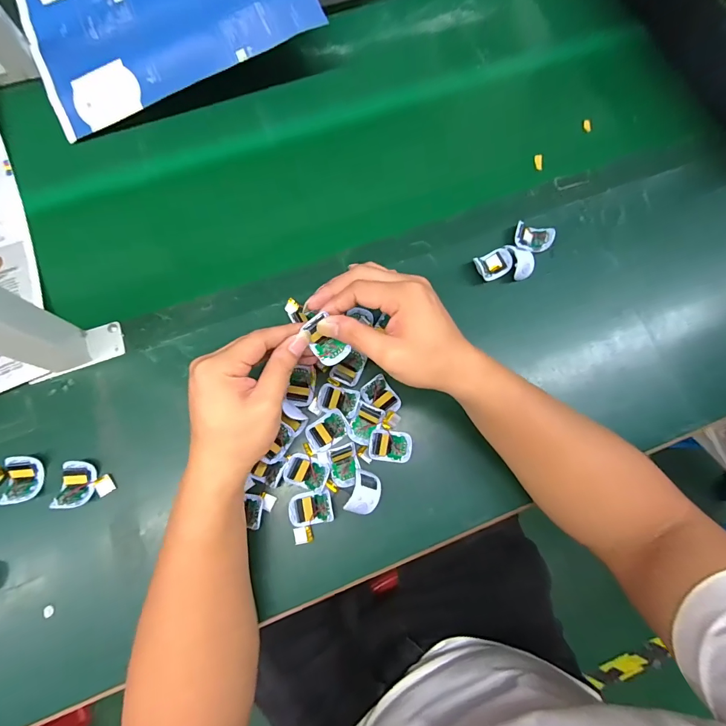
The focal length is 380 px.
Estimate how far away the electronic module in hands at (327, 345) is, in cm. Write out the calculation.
Opposite edges: (309, 319), (340, 362)
Physical span ≈ 4.5 cm
Span in the image = √((340 - 309)² + (362 - 319)²) = 53 px
Depth = focal length × physical span / span in the image = 380 × 4.5 / 53 = 32.3 cm
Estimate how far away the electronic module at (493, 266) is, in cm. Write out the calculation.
Opposite edges: (477, 272), (512, 257)
Physical span ≈ 4.5 cm
Span in the image = √((512 - 477)² + (272 - 257)²) = 38 px
Depth = focal length × physical span / span in the image = 380 × 4.5 / 38 = 45.0 cm
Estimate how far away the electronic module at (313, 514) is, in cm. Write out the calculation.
Opposite edges: (299, 493), (310, 542)
Physical span ≈ 4.8 cm
Span in the image = √((310 - 299)² + (542 - 493)²) = 50 px
Depth = focal length × physical span / span in the image = 380 × 4.8 / 50 = 36.5 cm
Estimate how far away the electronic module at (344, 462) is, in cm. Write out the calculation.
Opposite edges: (342, 445), (346, 489)
Physical span ≈ 4.4 cm
Span in the image = √((346 - 342)² + (489 - 445)²) = 44 px
Depth = focal length × physical span / span in the image = 380 × 4.4 / 44 = 38.0 cm
